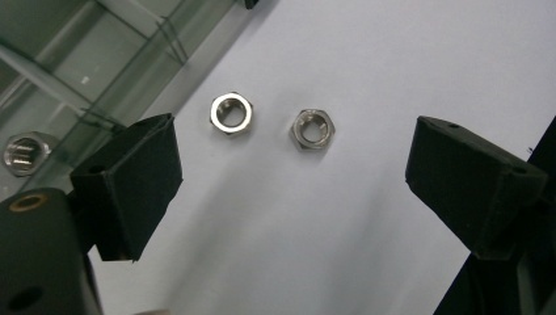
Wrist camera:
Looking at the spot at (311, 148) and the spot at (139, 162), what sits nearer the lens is the spot at (139, 162).
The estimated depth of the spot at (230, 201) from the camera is 0.15 m.
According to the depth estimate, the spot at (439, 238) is 0.16 m from the camera.
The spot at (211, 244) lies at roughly 0.15 m from the camera.
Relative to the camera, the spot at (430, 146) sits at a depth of 0.09 m.
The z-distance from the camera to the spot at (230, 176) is 0.15 m.
